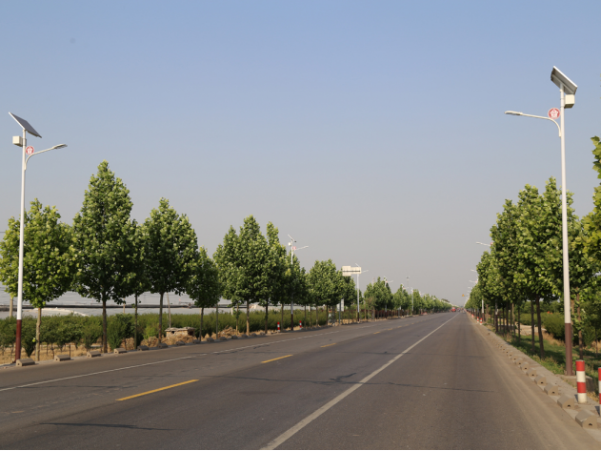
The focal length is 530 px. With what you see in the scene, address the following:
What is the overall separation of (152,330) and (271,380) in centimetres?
3343

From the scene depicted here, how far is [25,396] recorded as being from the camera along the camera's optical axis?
11629 mm

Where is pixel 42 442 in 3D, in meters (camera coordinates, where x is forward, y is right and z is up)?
(7.38, -3.60, -3.03)

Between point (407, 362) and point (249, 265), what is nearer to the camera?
point (407, 362)

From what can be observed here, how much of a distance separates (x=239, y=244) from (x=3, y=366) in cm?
2840

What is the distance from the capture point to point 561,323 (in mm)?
48929

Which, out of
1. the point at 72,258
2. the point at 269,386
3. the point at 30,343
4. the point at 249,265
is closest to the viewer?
the point at 269,386

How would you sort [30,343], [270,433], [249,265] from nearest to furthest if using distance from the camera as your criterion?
[270,433] < [30,343] < [249,265]

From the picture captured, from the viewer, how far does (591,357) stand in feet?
123

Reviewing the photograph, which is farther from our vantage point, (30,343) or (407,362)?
(30,343)

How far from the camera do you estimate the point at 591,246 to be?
10.9 m

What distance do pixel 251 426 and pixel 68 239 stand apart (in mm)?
21158

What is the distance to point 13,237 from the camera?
23.9 meters

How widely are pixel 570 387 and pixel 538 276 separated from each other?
29.0ft

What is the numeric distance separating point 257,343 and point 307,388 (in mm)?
19049

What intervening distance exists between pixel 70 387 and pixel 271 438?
7.30 meters

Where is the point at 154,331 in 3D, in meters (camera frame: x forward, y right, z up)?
(44.84, -12.31, -8.92)

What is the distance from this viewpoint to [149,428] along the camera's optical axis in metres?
8.36

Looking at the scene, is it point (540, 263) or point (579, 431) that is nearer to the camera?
point (579, 431)

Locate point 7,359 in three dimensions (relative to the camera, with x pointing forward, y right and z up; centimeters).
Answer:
(2841, -1579, -723)

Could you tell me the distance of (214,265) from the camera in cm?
3859

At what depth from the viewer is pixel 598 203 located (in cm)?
1039

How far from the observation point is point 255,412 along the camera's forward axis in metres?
9.81
